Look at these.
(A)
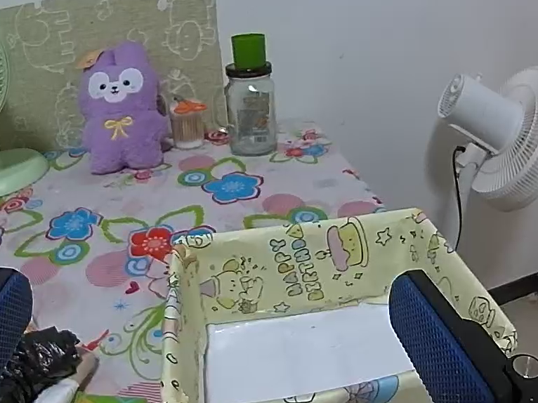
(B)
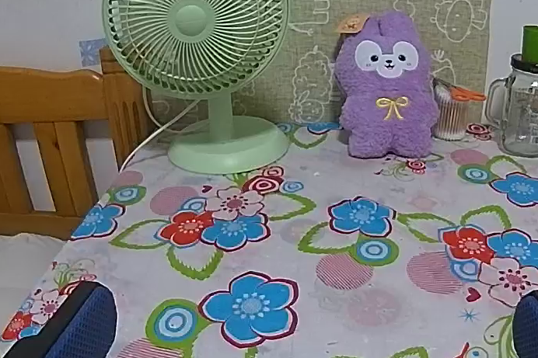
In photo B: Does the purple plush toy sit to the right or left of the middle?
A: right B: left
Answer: A
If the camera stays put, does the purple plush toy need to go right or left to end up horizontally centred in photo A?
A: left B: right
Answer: B
